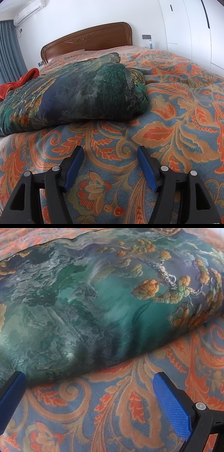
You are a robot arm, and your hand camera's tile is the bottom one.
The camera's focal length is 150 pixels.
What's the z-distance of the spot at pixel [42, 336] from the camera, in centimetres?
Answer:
13.4 centimetres
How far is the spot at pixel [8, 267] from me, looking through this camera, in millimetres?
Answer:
210 millimetres
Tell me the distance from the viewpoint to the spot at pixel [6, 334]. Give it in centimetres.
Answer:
13.5 centimetres
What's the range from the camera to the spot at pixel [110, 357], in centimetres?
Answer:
14.6 centimetres
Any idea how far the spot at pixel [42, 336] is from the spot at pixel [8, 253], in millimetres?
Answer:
471 millimetres
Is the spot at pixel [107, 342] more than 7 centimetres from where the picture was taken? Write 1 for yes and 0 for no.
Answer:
1
